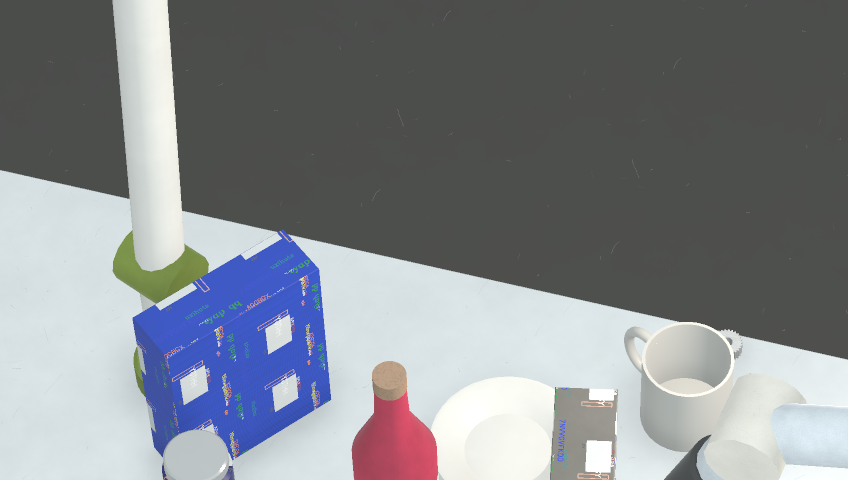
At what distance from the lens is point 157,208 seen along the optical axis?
119.56 inches

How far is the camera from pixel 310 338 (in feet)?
10.351

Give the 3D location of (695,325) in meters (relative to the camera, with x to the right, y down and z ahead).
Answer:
(0.257, 0.081, 3.180)

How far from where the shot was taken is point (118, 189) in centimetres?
437.5

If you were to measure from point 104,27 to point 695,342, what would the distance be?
5.115ft

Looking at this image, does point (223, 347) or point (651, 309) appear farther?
point (651, 309)

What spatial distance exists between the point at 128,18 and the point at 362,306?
0.565 m

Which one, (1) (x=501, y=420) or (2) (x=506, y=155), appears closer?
(1) (x=501, y=420)

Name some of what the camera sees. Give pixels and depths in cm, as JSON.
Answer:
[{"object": "plate", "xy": [496, 431], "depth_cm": 321.9}]

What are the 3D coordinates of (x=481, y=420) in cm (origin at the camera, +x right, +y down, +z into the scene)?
(5.5, 17.3, 322.7)

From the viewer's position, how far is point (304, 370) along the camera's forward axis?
3186mm

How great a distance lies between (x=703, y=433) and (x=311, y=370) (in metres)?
0.376

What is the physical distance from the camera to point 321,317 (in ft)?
10.310

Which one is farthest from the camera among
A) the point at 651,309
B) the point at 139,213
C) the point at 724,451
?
the point at 651,309

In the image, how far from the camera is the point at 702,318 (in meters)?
4.219

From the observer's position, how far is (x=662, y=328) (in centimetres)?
317.9

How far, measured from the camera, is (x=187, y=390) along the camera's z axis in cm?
308.3

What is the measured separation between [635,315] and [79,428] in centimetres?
55.4
